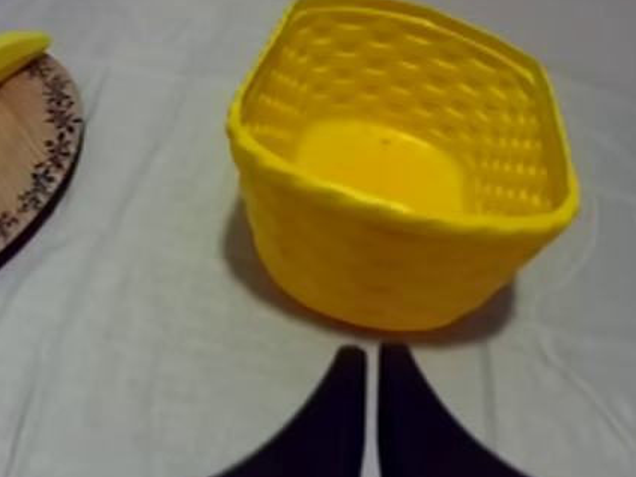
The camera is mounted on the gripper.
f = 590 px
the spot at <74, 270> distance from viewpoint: 31.6 centimeters.
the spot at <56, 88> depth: 40.3 centimeters.
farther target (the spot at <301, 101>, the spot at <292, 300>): The spot at <301, 101>.
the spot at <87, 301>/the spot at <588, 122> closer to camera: The spot at <87, 301>.
